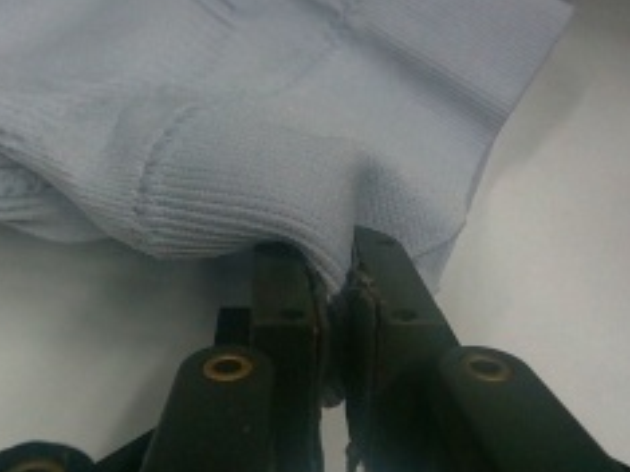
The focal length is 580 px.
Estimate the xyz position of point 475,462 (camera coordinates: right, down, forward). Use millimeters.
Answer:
(17, 24, 62)

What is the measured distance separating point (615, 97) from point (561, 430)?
0.566ft

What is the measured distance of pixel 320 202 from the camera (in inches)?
3.91

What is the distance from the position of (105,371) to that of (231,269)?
1.75 inches

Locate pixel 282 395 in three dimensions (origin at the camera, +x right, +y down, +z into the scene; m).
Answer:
(-0.005, 0.022, 0.079)

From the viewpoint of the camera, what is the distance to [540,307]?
0.544 ft

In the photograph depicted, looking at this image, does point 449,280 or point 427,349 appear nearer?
point 427,349

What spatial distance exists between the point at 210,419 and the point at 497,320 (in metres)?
0.12

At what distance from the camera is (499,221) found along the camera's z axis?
0.585 ft

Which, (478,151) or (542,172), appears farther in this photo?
(542,172)

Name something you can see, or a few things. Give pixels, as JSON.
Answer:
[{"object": "pale blue garment", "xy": [143, 84]}]

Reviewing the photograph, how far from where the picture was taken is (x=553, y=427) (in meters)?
0.06

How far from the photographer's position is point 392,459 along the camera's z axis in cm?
8.1

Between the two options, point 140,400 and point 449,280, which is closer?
point 140,400

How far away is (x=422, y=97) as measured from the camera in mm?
157

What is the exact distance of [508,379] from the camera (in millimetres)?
71

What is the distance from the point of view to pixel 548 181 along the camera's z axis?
0.19 m

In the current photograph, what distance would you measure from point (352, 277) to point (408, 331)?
0.02 m
